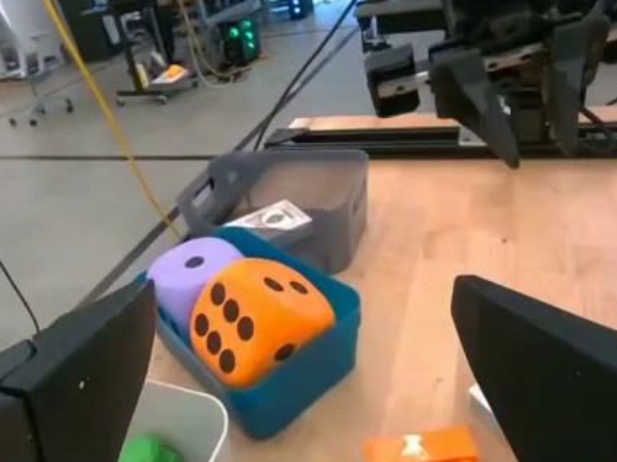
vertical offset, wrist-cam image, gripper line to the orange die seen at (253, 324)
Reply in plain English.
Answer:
You need 125 millimeters down.
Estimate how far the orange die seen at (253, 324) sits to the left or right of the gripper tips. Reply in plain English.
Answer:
About 14 millimeters to the left.
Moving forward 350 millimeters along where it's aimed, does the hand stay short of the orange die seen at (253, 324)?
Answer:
nope
